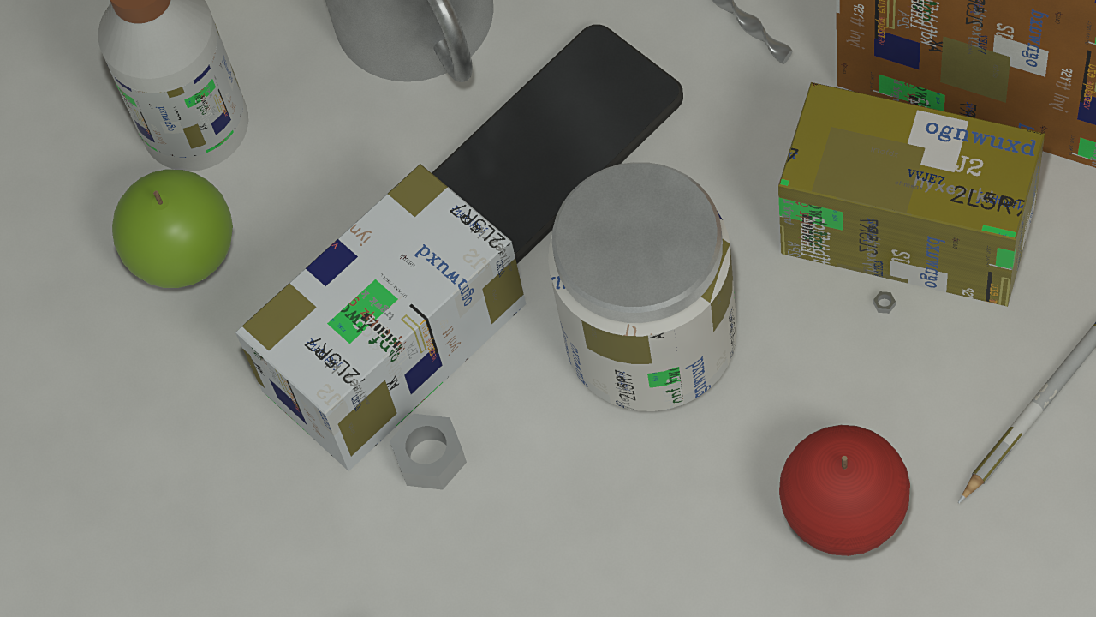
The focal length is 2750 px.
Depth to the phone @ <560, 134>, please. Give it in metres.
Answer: 1.44
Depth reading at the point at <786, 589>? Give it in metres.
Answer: 1.33
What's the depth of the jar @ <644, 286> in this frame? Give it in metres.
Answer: 1.28
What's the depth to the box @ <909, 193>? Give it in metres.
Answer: 1.33
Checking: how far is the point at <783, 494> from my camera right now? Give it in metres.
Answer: 1.31
